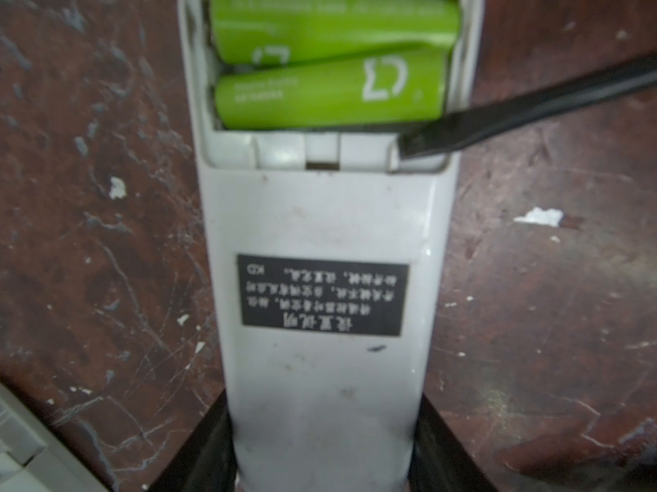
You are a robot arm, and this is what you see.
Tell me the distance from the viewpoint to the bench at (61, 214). around 3.2 in
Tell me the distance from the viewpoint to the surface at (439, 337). around 3.4 in
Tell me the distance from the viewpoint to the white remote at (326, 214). around 2.1 in
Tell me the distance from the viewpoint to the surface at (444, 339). around 3.4 in
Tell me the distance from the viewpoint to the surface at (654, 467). around 3.9 in
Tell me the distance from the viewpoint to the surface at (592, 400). around 3.5 in
